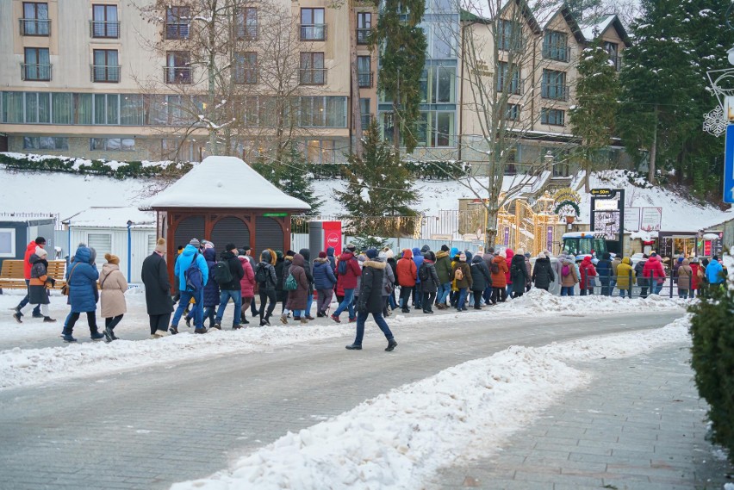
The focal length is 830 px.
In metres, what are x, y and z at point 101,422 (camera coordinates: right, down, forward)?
(-2.66, 1.78, 8.34)

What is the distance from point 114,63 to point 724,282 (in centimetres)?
5282

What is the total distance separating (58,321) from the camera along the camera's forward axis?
17.5 meters

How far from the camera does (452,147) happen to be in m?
53.8

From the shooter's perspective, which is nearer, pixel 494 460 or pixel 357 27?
pixel 494 460

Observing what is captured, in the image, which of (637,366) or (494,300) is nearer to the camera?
(637,366)

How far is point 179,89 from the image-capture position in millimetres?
39781

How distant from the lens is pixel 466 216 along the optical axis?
40781 millimetres

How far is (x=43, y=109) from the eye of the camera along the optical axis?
5431 cm

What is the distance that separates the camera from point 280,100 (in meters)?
41.5

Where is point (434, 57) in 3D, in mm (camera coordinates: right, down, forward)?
(4369, -12133, 53812)

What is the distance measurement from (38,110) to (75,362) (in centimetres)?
4703

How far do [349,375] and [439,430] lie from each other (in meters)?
3.86

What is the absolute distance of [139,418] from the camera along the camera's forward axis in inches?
336

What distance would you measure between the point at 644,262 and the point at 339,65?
3043 cm

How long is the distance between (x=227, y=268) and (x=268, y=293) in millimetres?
1574

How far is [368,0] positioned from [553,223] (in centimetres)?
2019

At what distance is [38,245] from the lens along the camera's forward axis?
17719 mm

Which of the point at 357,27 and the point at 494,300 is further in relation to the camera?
the point at 357,27

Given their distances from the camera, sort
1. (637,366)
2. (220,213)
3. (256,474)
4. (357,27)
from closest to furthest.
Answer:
1. (256,474)
2. (637,366)
3. (220,213)
4. (357,27)

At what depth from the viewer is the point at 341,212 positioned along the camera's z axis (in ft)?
155

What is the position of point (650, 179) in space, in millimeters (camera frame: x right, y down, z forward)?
(19233, -4436, 56438)

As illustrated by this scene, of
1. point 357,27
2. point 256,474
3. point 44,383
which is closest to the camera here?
point 256,474
